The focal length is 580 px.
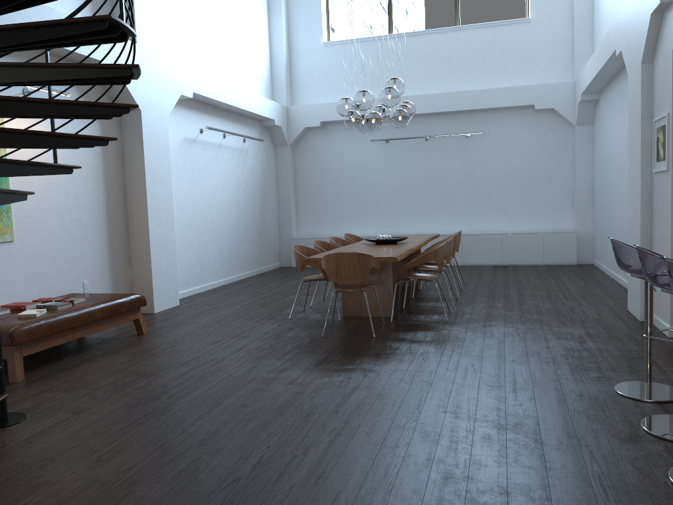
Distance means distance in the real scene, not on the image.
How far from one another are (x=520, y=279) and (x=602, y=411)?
229 inches

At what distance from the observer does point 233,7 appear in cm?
1046

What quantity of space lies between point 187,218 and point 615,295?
6.06 meters

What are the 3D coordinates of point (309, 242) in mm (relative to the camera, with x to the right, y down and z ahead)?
(-566, -211, 12094)

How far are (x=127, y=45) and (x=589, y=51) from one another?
26.1 feet

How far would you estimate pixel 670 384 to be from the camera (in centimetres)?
393

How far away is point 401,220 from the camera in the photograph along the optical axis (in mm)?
11994

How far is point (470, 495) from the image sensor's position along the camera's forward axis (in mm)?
2565

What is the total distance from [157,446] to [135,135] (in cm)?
500

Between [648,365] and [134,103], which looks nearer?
[648,365]

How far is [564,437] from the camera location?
10.3 feet

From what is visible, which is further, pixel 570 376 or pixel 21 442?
pixel 570 376

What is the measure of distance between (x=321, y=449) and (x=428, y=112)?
9.26 metres

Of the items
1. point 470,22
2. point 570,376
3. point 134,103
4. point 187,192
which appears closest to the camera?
point 570,376

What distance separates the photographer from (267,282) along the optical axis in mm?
10018

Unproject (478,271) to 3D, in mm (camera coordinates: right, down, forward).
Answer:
(2517, 343, 10309)

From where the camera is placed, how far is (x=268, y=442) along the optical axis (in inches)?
127

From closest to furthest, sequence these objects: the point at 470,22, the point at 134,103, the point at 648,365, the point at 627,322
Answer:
1. the point at 648,365
2. the point at 627,322
3. the point at 134,103
4. the point at 470,22

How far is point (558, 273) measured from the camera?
31.9 feet

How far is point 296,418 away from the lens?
3571 millimetres

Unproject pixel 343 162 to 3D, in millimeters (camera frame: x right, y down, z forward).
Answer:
(145, -1880, 12214)

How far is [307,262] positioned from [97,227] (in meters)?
2.65

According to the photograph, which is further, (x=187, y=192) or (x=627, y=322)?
(x=187, y=192)
